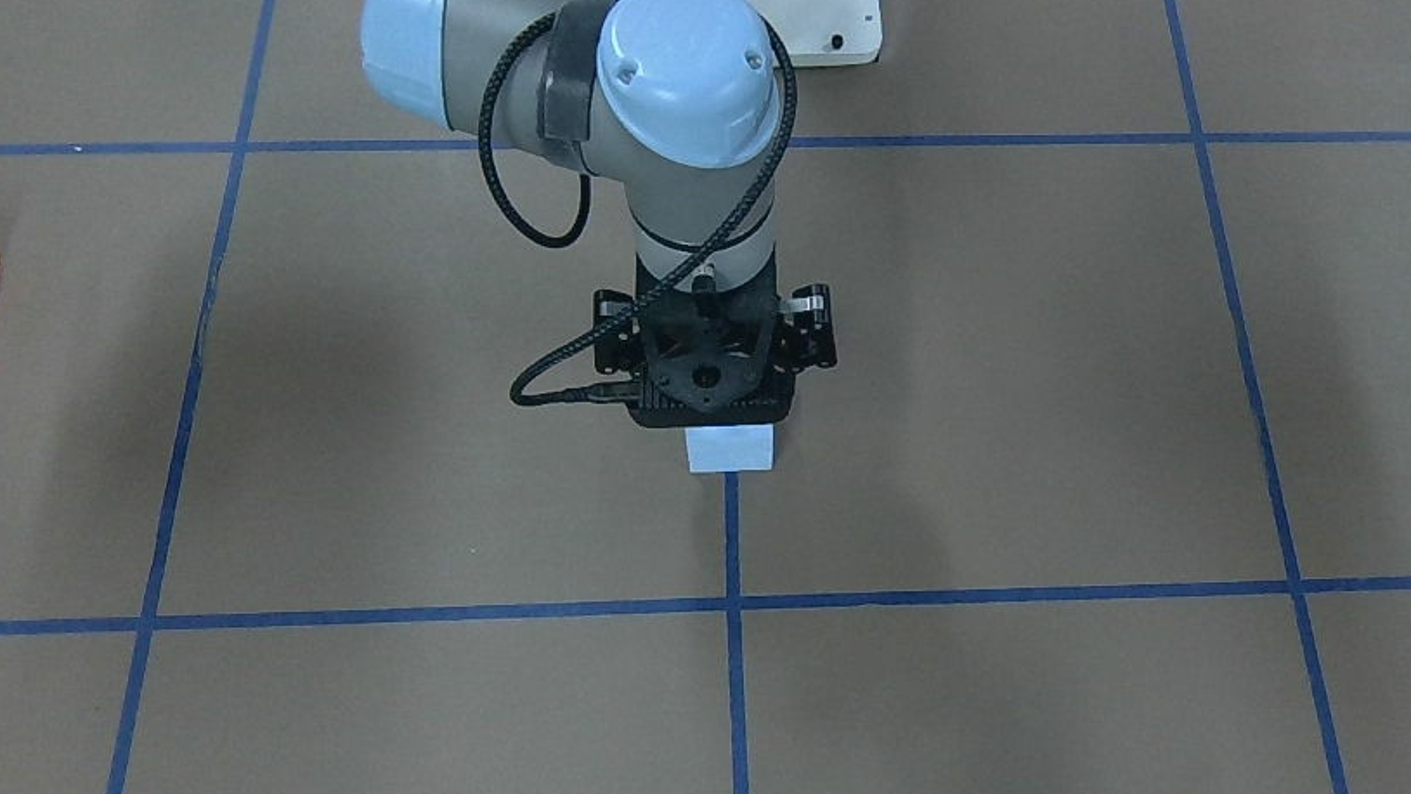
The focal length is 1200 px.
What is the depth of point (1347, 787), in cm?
80.6
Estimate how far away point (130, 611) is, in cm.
81.4
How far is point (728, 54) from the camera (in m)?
0.513
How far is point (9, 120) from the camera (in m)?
0.969
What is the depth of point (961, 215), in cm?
98.1
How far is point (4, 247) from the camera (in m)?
0.921
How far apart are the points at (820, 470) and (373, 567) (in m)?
0.322
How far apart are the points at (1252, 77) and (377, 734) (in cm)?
89.2
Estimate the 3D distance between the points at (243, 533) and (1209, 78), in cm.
87.0
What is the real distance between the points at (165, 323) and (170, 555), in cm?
19.0
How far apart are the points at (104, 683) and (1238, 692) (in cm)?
76.3
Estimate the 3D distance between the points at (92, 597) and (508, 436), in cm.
29.6
